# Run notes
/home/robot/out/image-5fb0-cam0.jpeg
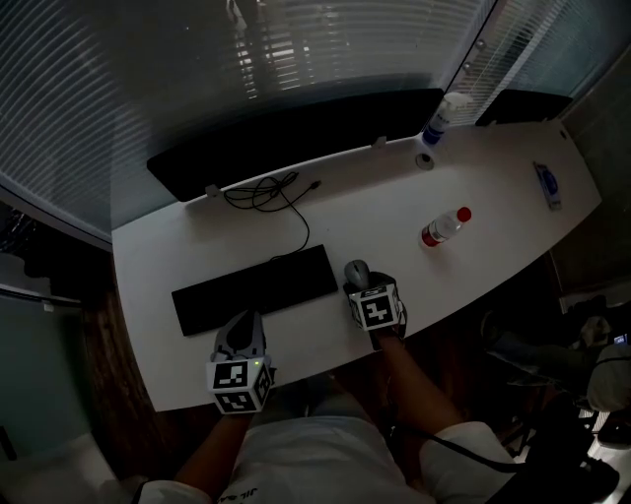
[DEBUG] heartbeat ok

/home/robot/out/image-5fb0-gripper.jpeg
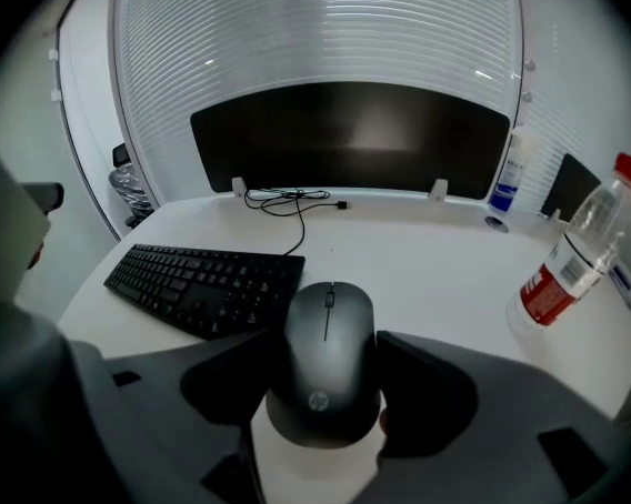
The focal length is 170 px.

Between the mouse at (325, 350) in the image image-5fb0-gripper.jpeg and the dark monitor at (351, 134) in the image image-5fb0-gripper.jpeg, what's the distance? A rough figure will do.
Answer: about 39 cm
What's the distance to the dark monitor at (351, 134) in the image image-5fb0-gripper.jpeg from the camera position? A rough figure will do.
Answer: about 32 cm
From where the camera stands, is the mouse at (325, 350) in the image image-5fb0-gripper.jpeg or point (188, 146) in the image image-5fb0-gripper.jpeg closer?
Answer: the mouse at (325, 350) in the image image-5fb0-gripper.jpeg
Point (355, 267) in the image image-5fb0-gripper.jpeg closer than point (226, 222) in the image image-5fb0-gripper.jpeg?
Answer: yes
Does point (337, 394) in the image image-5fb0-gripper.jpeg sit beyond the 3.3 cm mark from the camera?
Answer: yes
